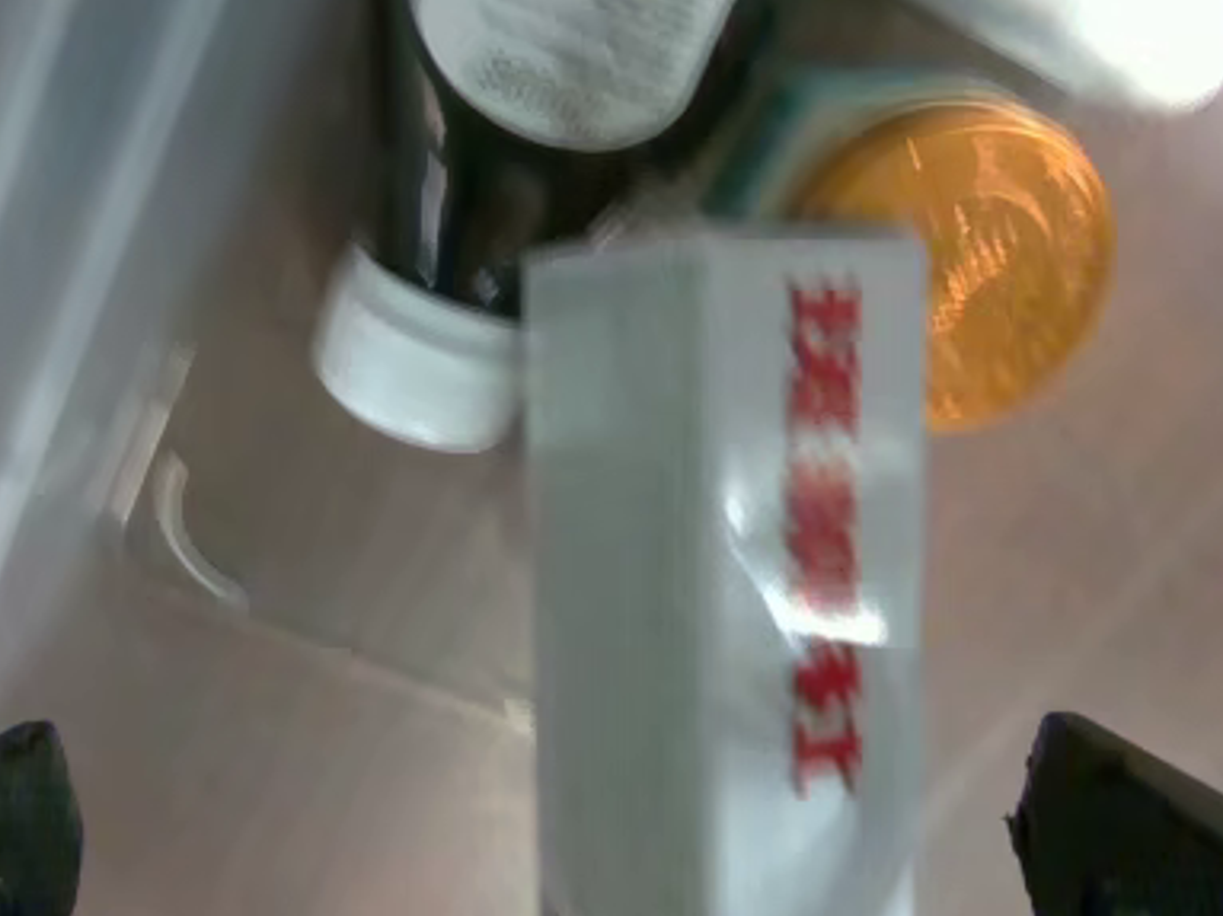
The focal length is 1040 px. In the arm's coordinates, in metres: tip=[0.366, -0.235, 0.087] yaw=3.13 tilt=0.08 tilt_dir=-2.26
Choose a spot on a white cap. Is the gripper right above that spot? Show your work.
White cap: pixel (416, 359)
Where the gripper would land: (528, 391)
Offset right in the picture ~ -0.016 m
Offset up in the picture ~ 0.019 m
Picture right, in the arm's axes = (cos(yaw), sin(yaw)) = (cos(3.13), sin(3.13)) = (-1.000, 0.012)
Picture up, in the arm's axes = (-sin(yaw), cos(yaw)) = (-0.012, -1.000)
Move = offset right * picture right + offset up * picture up = -0.016 * (-1.000, 0.012) + 0.019 * (-0.012, -1.000) = (0.016, -0.019) m
Target = tip + move = (0.366, -0.235) + (0.016, -0.019) = (0.382, -0.254) m
Length of the move = sqrt(0.016**2 + (-0.019)**2) = 0.025 m
Lined up (within 0.02 m)? 0.025 >= 0.02, so no
